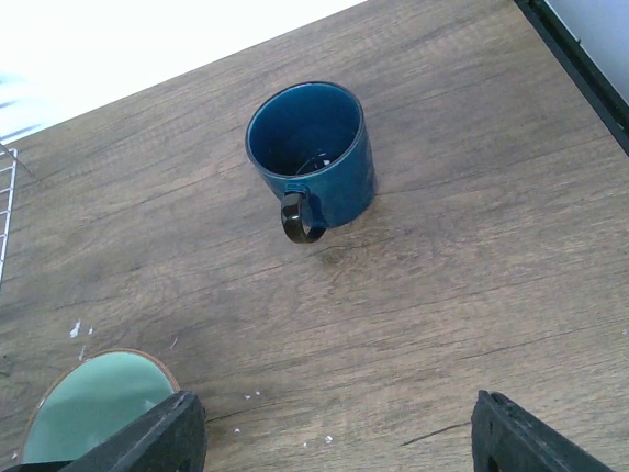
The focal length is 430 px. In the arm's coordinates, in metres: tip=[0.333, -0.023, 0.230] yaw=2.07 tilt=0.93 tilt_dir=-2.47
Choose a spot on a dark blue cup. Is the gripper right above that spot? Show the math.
Dark blue cup: pixel (307, 145)
Going straight down, the gripper lands at: (409, 459)
Offset right in the image ≈ -0.066 m
Offset up in the image ≈ 0.247 m
Image right, in the arm's axes = (cos(yaw), sin(yaw)) = (cos(2.07), sin(2.07)) = (-0.479, 0.878)
Image up, in the arm's axes = (-sin(yaw), cos(yaw)) = (-0.878, -0.479)
Move = offset right × image right + offset up × image up = -0.066 × (-0.479, 0.878) + 0.247 × (-0.878, -0.479) = (-0.185, -0.176) m
New position = tip + move = (0.333, -0.023) + (-0.185, -0.176) = (0.148, -0.199) m
Length of the move = √((-0.185)² + (-0.176)²) = 0.255 m
Lined up (within 0.02 m)? 0.255 ≥ 0.02, so no
